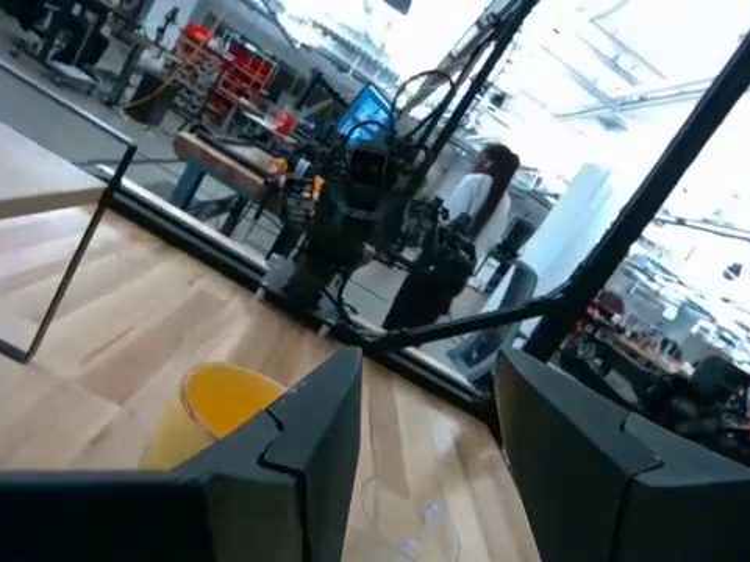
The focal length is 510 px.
**Question:** Compute the left/right, up/down and forward/back components of the move to the orange mug @ 225,408, in the hand frame. (in meters) Number only. Positive means right and up and forward.
**Answer:** -0.111, -0.119, 0.165

